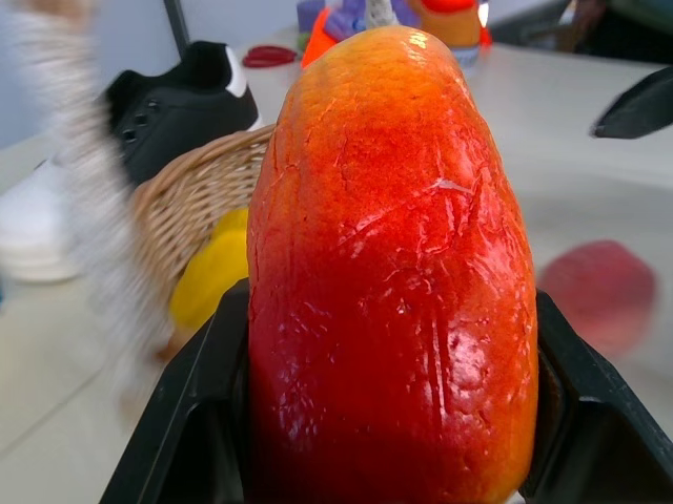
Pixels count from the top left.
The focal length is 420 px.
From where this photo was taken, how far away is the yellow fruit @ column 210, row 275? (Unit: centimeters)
Around 22.4 centimeters.
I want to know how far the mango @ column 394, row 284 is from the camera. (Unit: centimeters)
I'd estimate 5.6 centimeters.
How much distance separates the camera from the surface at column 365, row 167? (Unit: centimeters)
Maybe 6.1 centimeters.
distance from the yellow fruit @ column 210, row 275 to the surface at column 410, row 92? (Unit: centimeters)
About 18.0 centimeters apart.
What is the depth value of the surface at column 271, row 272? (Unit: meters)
I'd say 0.062 meters.
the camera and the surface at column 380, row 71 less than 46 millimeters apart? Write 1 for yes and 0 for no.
0
